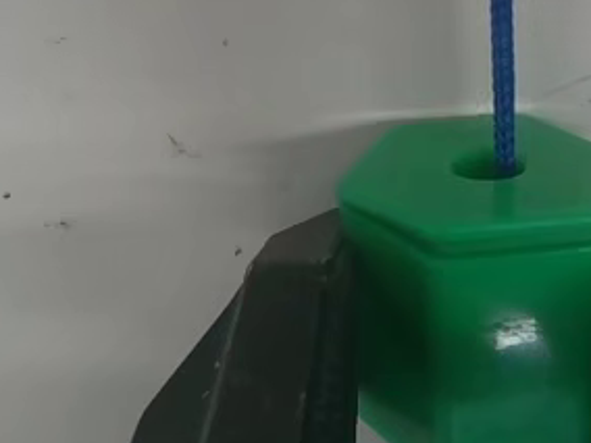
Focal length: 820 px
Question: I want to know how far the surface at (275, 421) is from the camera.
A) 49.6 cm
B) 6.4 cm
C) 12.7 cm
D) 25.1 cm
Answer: B)

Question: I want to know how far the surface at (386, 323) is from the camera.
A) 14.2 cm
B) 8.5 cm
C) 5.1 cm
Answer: B)

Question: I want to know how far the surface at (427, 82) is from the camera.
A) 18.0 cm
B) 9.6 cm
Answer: B)

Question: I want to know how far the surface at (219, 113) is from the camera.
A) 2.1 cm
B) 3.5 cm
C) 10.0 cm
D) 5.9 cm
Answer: C)

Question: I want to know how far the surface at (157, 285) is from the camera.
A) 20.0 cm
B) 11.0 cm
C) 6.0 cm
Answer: B)

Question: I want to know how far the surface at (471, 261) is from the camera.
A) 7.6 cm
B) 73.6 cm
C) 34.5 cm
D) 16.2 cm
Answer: A)

